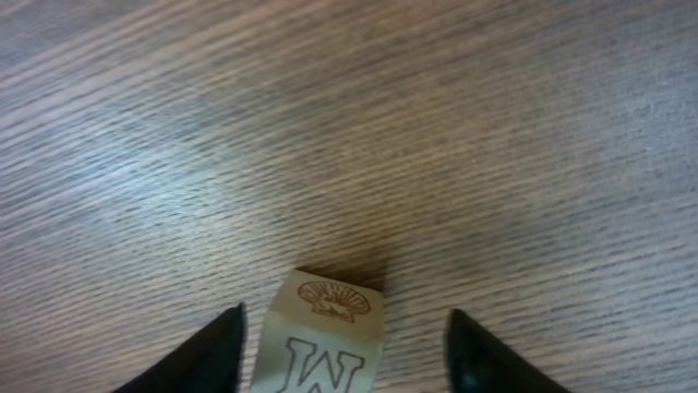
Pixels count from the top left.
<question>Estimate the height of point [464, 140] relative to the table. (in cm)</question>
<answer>roughly 0.0 cm</answer>
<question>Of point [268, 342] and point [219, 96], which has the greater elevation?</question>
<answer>point [268, 342]</answer>
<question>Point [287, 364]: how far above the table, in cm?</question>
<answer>roughly 3.1 cm</answer>
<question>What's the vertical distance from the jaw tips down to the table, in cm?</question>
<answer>roughly 2.3 cm</answer>
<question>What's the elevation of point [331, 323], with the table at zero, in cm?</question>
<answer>roughly 2.6 cm</answer>
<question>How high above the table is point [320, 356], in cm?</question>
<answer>roughly 3.1 cm</answer>
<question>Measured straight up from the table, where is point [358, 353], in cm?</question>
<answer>roughly 2.9 cm</answer>
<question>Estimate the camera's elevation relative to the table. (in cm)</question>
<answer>roughly 11.0 cm</answer>
